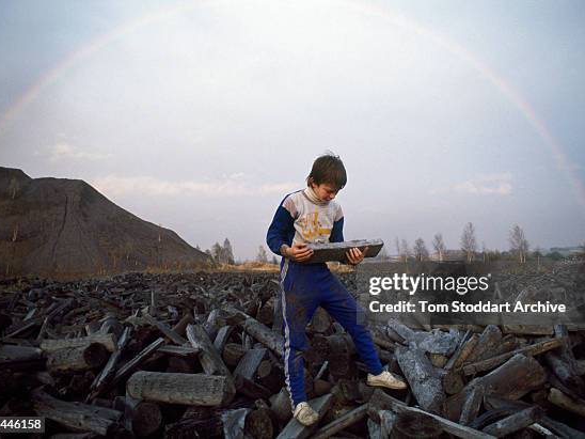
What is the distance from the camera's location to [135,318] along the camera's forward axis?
5940mm

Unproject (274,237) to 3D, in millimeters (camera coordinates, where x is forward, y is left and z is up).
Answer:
(3803, 163, -170)

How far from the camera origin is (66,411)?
3.91 metres

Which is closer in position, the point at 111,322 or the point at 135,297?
the point at 111,322

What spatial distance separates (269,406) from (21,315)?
23.6 feet

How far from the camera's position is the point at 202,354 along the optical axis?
4525 mm

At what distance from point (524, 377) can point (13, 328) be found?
312 inches

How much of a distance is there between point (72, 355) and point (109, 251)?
167 feet

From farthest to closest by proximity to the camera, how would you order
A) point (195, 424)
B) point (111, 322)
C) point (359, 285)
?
1. point (359, 285)
2. point (111, 322)
3. point (195, 424)

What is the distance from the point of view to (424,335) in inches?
201

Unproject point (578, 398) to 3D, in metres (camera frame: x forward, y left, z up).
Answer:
(3.77, -2.66, -1.67)

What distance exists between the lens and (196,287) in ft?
44.6

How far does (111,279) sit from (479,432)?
2092 centimetres

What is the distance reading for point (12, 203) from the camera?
52.7 meters

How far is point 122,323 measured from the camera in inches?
243

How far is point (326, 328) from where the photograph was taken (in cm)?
508

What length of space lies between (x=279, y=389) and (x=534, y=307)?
4.61 meters

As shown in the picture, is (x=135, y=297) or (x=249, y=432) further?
(x=135, y=297)

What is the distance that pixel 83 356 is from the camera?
452 centimetres

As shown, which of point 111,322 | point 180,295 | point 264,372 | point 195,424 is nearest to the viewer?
point 195,424

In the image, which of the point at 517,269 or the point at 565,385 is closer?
the point at 565,385

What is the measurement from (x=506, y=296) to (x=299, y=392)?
5941 mm

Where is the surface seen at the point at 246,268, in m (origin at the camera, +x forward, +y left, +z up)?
(39.66, 4.48, -4.76)
